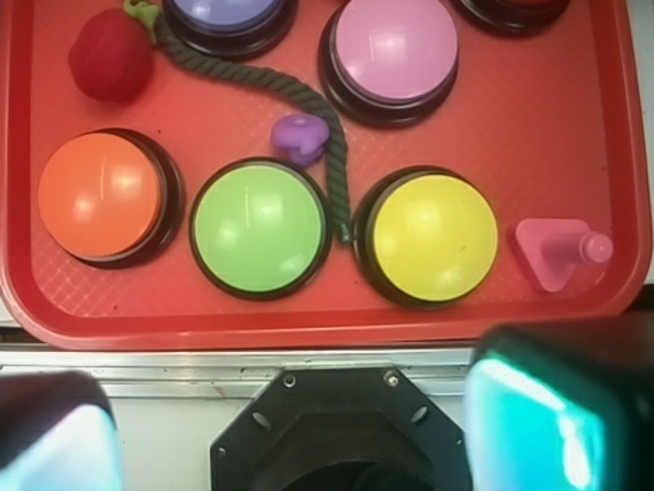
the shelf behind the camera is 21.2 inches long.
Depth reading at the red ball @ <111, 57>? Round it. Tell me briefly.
Around 10 in.

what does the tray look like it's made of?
the tray looks like it's made of plastic.

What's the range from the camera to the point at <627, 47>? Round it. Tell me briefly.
12 in.

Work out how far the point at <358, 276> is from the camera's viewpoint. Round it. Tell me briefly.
11 in from the camera.

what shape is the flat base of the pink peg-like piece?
a rounded triangle

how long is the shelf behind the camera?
the shelf behind the camera is 21.2 inches long.

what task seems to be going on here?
it looks like a robot gripper is hovering over a tray of buttons and toys, maybe about to press or pick something up.

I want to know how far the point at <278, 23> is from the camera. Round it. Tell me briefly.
About 11 in.

